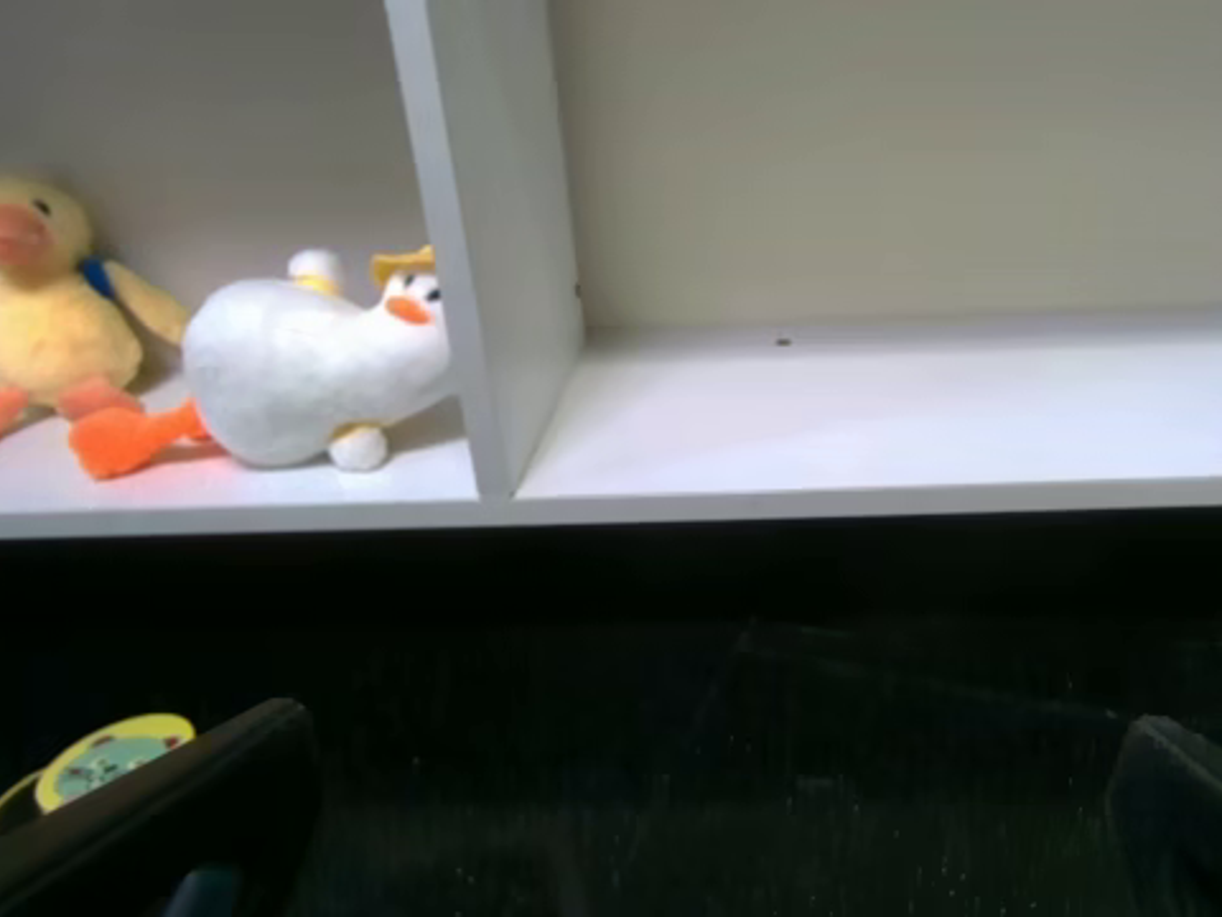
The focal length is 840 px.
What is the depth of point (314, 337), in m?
0.32
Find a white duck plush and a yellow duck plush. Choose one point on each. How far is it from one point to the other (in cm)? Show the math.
White duck plush: pixel (309, 368), depth: about 32.3 cm
Yellow duck plush: pixel (39, 314), depth: about 38.3 cm
Gap across the image: about 15.8 cm
Depth gap = 38.3 - 32.3 = 6.0 cm
Distance = sqrt(gap across the image^2 + depth gap^2) = sqrt(15.8^2 + 6.0^2) = 16.9 cm
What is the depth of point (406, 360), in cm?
32.8
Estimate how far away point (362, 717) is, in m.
0.35
